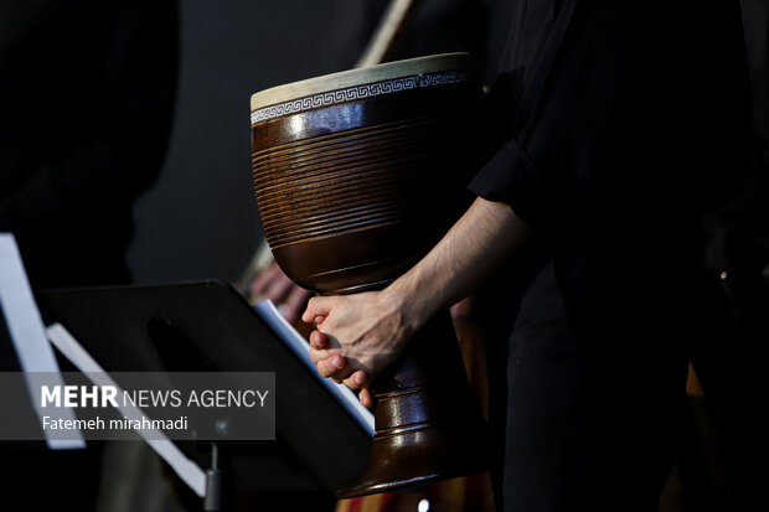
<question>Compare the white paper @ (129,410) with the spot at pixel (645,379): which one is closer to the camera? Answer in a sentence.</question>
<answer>Between the white paper @ (129,410) and the spot at pixel (645,379), the one closer to the camera is the spot at pixel (645,379).</answer>
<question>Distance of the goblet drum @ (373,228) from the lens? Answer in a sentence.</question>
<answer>The distance from the camera to the goblet drum @ (373,228) is 150 centimeters.</answer>
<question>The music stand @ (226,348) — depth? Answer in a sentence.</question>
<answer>From the lens, the music stand @ (226,348) is about 176 centimeters away.</answer>
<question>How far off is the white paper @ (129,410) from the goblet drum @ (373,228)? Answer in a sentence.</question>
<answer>distance from the goblet drum @ (373,228) to the white paper @ (129,410) is roughly 54 centimeters</answer>
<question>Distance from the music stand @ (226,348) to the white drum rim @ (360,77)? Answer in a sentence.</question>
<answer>distance from the white drum rim @ (360,77) to the music stand @ (226,348) is roughly 41 centimeters</answer>
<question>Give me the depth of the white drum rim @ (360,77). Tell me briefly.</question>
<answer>The white drum rim @ (360,77) sits 150 centimeters from the camera.</answer>
